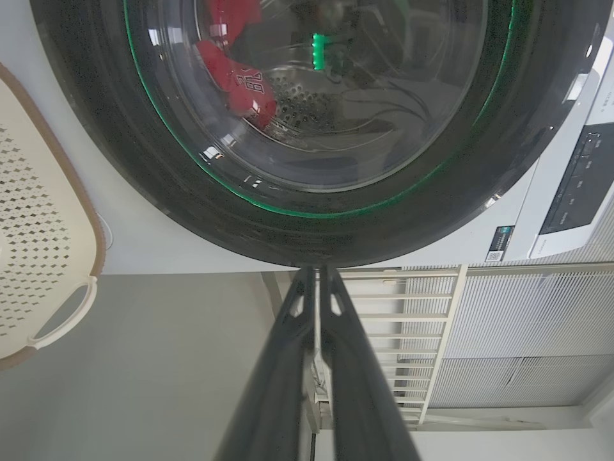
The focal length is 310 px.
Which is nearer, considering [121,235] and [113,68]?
[113,68]

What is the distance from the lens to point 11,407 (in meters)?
0.454

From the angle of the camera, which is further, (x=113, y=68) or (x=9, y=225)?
(x=9, y=225)

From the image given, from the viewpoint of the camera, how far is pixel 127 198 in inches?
16.23

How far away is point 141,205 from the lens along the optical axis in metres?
0.418

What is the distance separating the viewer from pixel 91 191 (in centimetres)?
41.2

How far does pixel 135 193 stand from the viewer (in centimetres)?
40.7

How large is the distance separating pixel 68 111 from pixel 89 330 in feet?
1.474

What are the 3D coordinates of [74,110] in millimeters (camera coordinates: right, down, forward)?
(-228, -118, 301)

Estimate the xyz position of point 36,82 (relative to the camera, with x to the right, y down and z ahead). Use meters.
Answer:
(-0.295, -0.161, 0.330)

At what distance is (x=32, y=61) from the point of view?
1.038ft

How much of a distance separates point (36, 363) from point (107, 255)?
0.219 metres

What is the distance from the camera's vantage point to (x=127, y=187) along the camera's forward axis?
0.402 meters

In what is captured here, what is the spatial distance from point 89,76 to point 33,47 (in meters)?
0.094

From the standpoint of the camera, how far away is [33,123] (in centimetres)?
35.3

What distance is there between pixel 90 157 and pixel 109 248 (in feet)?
0.501

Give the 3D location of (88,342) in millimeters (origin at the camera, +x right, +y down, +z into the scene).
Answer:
(-424, 219, 607)

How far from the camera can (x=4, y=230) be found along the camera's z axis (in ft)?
1.346

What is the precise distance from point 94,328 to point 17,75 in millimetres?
483

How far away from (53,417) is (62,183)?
415 mm
